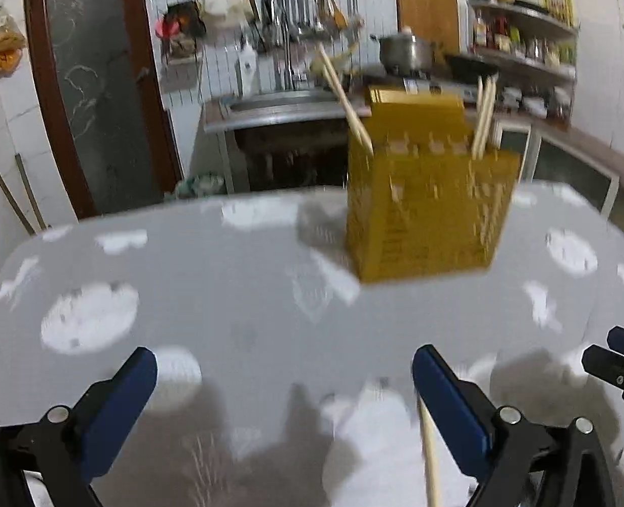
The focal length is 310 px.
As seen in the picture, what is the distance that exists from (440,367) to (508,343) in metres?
0.188

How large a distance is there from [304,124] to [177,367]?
94.0 cm

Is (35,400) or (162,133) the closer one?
(35,400)

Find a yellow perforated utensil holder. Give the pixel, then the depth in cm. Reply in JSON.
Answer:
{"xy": [427, 204], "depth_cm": 24.7}

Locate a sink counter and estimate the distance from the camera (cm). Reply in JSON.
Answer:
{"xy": [283, 108], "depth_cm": 91.7}

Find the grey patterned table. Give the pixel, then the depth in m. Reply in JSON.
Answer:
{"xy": [192, 284], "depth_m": 0.288}

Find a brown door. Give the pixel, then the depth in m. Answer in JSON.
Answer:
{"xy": [97, 72], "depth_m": 1.002}

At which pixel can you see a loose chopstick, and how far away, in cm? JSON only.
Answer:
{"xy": [430, 466], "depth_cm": 15.2}

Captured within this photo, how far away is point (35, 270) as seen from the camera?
0.964ft

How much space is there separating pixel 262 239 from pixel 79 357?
0.745 feet

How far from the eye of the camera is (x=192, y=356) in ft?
0.733

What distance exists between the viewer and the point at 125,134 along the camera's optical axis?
123.1cm

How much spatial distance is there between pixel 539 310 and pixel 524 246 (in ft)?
0.370

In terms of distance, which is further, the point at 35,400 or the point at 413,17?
the point at 413,17

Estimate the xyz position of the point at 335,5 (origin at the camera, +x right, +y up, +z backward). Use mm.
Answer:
(141, 1157, -1113)

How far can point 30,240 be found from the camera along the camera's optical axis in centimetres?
35.0

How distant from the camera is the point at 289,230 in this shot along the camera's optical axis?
355mm

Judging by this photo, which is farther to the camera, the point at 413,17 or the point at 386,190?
the point at 413,17

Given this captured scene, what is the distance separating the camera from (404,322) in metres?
0.251

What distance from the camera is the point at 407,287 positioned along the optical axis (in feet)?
0.930

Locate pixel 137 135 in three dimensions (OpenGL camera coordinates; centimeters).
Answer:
(-82.2, 58.0, -125.5)

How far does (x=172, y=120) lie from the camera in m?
1.269
